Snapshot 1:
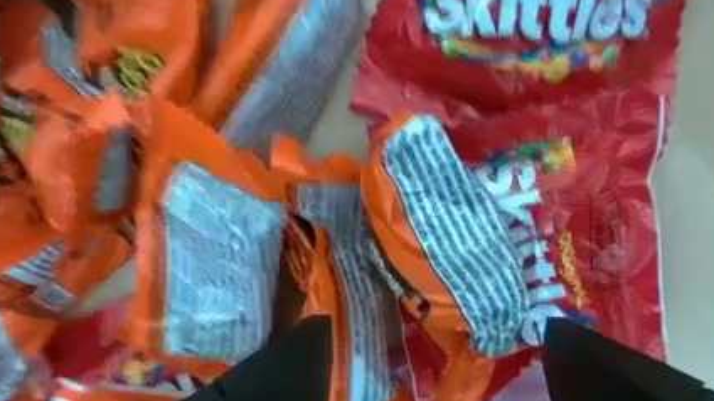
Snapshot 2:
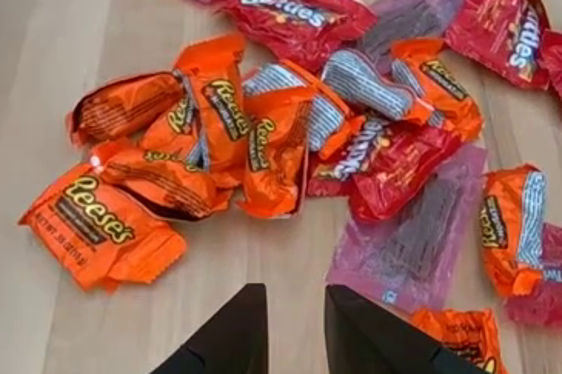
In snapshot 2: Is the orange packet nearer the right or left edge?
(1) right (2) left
2
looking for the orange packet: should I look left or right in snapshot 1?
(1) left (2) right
1
